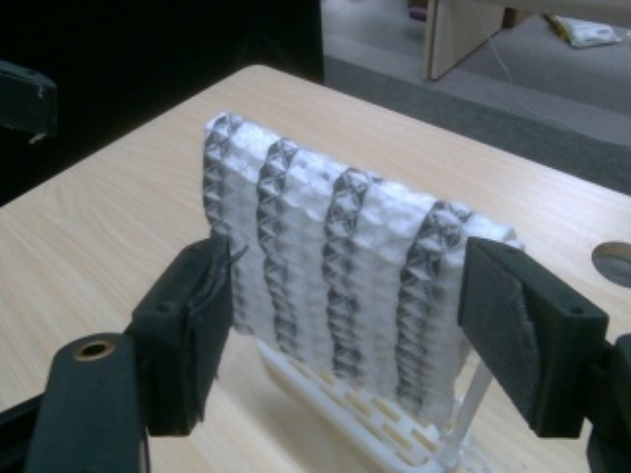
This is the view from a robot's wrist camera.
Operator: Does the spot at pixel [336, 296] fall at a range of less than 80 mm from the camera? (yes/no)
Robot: no
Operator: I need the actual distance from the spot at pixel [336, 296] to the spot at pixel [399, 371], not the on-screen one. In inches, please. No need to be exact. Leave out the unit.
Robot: 2
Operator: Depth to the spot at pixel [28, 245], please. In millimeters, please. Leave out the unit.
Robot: 437
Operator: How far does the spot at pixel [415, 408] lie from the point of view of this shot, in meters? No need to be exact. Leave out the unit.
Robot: 0.22
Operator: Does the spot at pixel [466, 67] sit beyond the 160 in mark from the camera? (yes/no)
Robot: no
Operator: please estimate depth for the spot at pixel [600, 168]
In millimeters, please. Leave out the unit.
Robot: 1329
